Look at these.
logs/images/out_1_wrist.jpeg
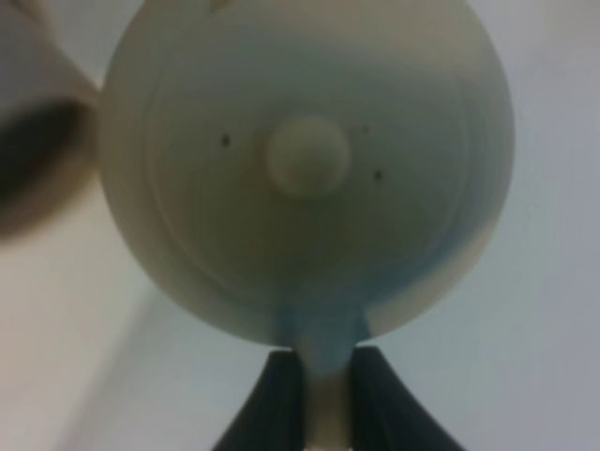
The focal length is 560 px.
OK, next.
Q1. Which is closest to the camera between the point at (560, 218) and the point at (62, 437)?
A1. The point at (560, 218)

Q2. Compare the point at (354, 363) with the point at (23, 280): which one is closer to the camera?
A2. The point at (354, 363)

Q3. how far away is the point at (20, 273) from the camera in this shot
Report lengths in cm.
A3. 26.2 cm

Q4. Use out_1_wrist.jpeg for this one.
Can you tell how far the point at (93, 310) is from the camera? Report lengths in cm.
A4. 36.8 cm

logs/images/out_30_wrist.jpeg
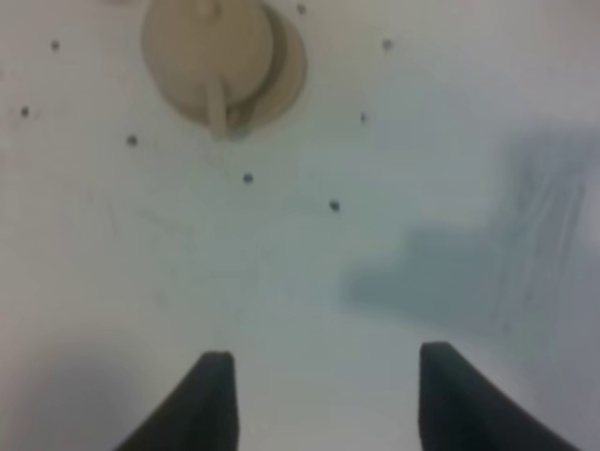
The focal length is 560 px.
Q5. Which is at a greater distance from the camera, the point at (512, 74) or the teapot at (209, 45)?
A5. The point at (512, 74)

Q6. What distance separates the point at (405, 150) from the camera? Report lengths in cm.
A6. 41.5 cm

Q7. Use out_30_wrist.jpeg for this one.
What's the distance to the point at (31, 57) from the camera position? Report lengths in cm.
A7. 43.3 cm

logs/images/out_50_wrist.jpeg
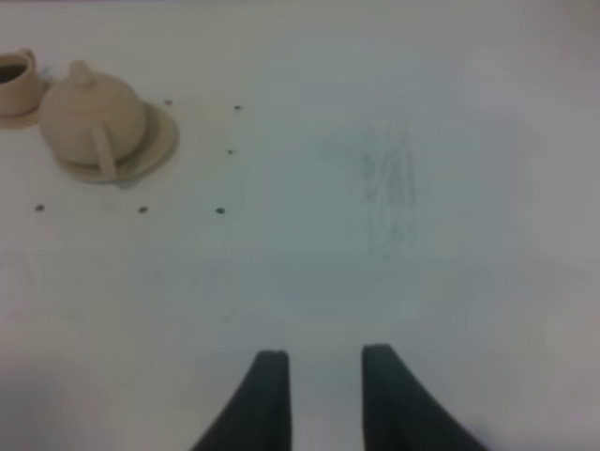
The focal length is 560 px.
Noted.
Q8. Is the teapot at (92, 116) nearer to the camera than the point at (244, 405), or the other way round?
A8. The point at (244, 405)

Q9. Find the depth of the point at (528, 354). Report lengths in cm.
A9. 38.1 cm

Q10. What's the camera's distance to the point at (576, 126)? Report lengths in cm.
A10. 52.2 cm

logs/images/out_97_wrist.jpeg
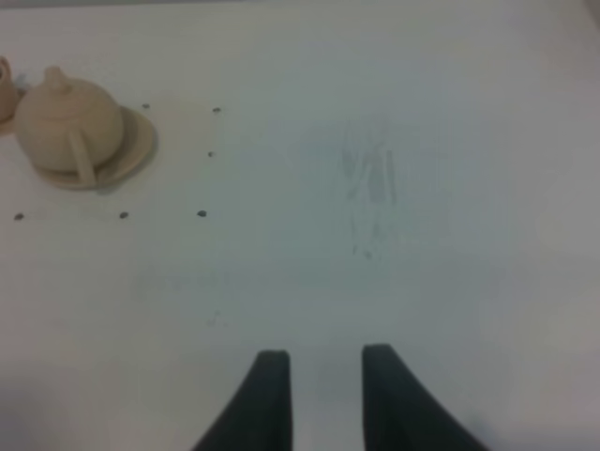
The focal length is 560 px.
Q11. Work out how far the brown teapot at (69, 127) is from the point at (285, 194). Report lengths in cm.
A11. 18.3 cm

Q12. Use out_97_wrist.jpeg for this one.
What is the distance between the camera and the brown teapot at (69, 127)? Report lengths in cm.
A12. 45.9 cm

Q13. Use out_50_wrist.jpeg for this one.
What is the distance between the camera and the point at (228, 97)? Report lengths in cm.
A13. 57.6 cm

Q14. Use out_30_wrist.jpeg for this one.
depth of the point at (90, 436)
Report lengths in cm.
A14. 36.5 cm

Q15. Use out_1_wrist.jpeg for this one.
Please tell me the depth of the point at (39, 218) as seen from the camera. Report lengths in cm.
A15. 16.3 cm

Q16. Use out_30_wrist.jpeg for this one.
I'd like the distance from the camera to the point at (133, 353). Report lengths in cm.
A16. 37.9 cm

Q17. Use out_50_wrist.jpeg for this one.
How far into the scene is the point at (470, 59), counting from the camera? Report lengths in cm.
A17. 59.7 cm

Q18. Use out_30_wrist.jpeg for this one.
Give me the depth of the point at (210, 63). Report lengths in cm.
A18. 35.9 cm

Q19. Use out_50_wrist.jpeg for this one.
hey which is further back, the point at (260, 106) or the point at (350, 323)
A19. The point at (260, 106)

